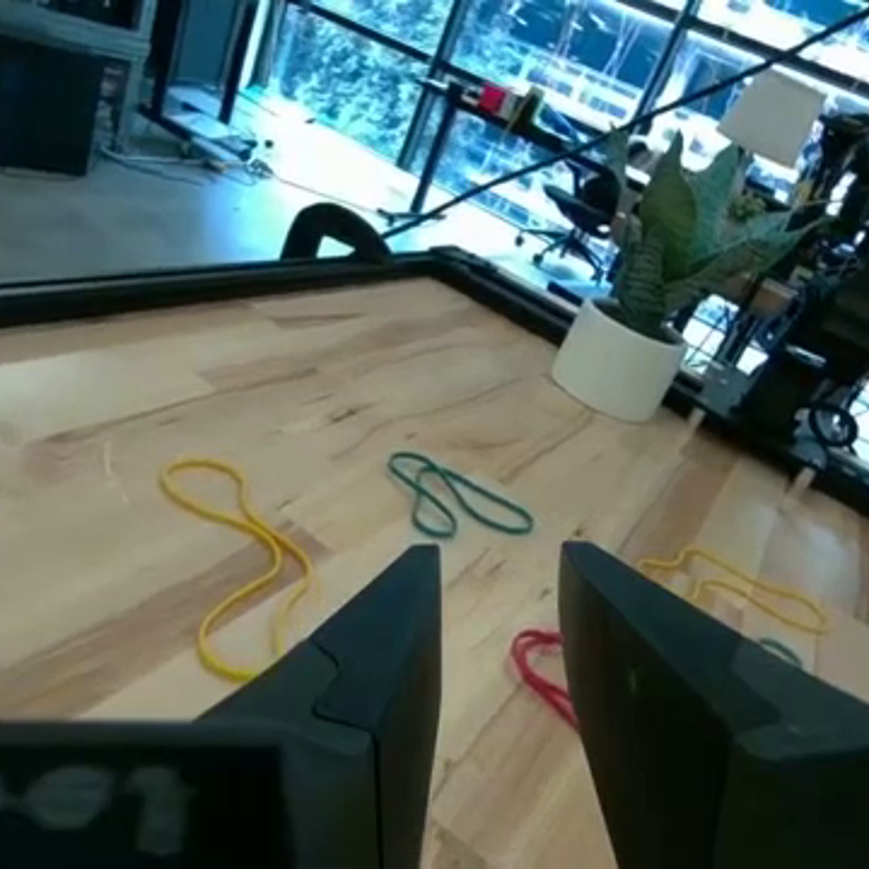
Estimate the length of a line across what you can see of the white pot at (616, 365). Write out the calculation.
Physical size ≈ 9.6 cm
Edges: (563, 343), (669, 385)
Size in pixels = √((669 − 563)² + (385 − 343)²) = 114 px
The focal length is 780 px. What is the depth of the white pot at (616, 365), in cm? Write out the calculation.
Depth = focal length × physical size ÷ size in pixels = 780 × 9.6 ÷ 114 = 65.7 cm
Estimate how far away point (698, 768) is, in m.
0.07
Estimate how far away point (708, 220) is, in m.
0.61
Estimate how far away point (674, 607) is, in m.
0.08
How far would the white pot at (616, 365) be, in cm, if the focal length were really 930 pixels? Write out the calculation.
Depth = focal length × physical size ÷ size in pixels = 930 × 9.6 ÷ 114 = 78.3 cm
